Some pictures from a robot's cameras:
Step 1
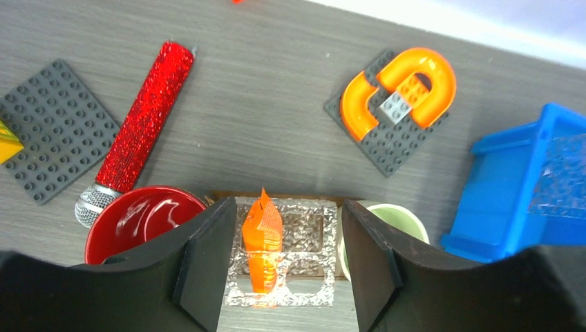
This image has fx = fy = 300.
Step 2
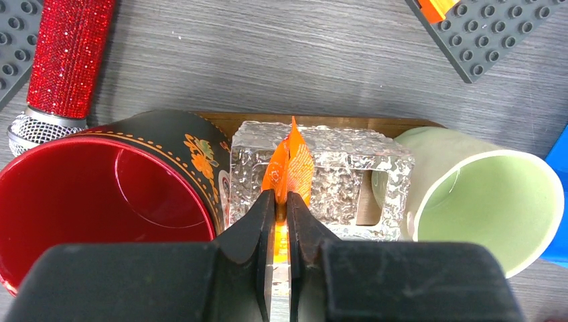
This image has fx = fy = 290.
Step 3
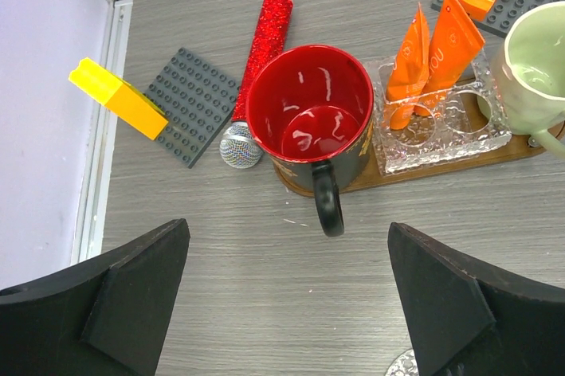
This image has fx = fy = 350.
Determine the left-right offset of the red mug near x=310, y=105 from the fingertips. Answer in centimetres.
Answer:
The side-to-side move that centers the gripper on the red mug near x=310, y=105 is 2 cm to the right.
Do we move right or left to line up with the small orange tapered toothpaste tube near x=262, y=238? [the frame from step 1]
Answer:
With the gripper as reference, the small orange tapered toothpaste tube near x=262, y=238 sits to the left.
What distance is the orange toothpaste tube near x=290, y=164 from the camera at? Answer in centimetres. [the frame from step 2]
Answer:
The estimated depth of the orange toothpaste tube near x=290, y=164 from the camera is 14 cm.
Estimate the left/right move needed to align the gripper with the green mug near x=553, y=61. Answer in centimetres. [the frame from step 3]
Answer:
The sideways correction needed to align the end effector with the green mug near x=553, y=61 is 25 cm to the right.
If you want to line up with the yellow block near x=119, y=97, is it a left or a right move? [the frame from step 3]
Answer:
With respect to the fingers, the yellow block near x=119, y=97 is located on the left.
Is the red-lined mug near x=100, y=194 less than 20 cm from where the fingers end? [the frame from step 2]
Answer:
Yes.
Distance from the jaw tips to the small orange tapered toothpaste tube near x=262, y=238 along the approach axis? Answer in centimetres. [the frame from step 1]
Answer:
Looking down the gripper's axis, the fingertips are behind the small orange tapered toothpaste tube near x=262, y=238 by 4 cm.
